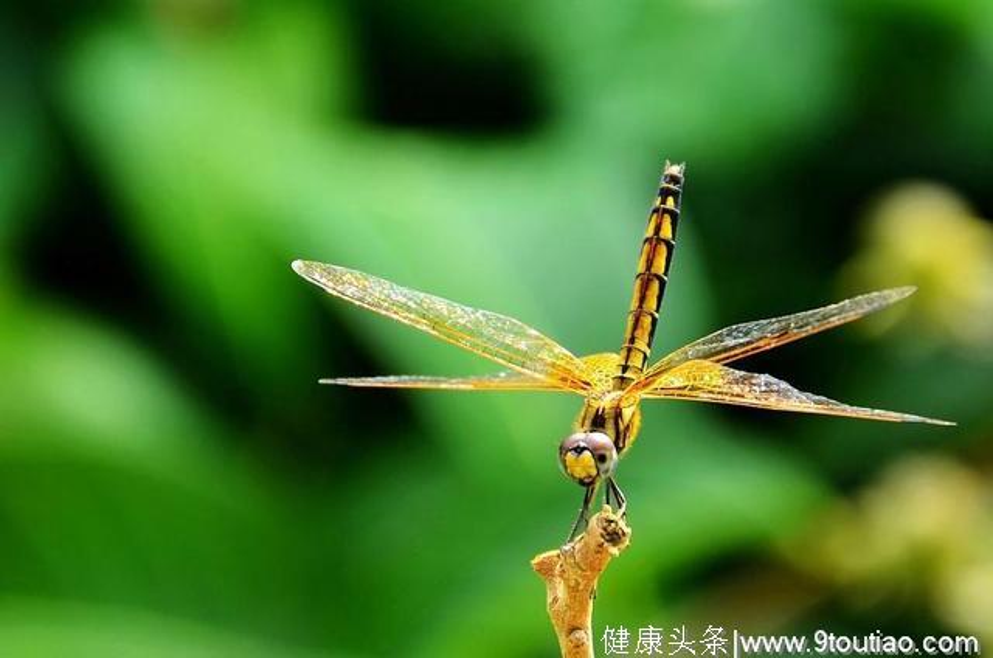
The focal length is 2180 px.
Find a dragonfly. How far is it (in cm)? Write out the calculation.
Position in the image: (613, 371)
Opposite edges: (297, 269), (948, 422)
Size in the image = sqrt((948 - 297)^2 + (422 - 269)^2) = 669 px
True size ≈ 6.4 cm
Distance = focal length * true size / size in the image = 2180 * 6.4 / 669 = 20.9 cm
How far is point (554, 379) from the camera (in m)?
0.208
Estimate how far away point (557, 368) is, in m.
0.211
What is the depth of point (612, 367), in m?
0.208
